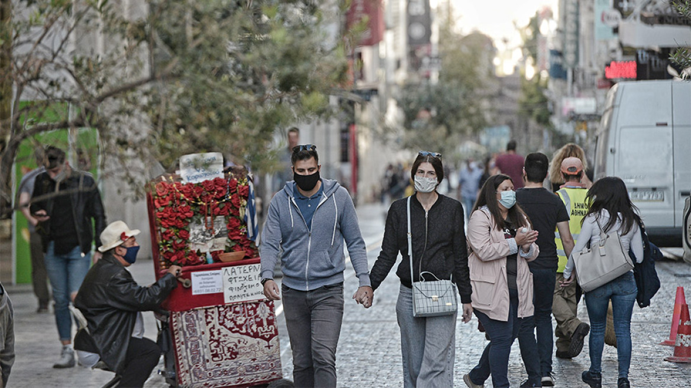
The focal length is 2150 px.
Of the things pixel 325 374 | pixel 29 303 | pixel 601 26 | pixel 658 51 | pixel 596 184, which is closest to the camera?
pixel 325 374

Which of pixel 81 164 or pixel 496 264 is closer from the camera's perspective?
pixel 496 264

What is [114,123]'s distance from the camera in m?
16.8

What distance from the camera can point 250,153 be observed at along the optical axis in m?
14.3

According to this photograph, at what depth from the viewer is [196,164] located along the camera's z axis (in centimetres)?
1487

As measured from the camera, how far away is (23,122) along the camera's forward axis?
15211 mm

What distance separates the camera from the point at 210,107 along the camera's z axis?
51.3 feet

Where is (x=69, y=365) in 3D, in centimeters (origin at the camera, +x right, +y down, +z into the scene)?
(-245, 153, 1906)

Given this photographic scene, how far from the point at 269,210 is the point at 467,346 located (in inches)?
242

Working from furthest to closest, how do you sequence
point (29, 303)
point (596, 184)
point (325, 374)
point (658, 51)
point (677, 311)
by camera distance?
point (658, 51), point (29, 303), point (677, 311), point (596, 184), point (325, 374)

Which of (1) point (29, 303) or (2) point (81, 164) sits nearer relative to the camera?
(2) point (81, 164)

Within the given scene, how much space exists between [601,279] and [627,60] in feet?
122

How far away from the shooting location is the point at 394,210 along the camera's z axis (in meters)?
14.0

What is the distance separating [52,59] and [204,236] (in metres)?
2.33

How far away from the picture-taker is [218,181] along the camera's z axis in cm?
1631

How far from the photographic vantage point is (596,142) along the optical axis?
35625 millimetres

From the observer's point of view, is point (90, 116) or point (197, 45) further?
point (197, 45)

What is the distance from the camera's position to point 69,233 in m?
19.7

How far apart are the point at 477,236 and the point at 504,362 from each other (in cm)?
95

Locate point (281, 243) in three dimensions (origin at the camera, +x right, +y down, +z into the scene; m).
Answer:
(-0.43, 0.33, 14.34)

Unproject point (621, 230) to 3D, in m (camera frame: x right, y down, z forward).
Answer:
(2.05, 0.27, 15.95)

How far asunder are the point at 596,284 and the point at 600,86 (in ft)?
155

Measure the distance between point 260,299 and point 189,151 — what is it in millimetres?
1271
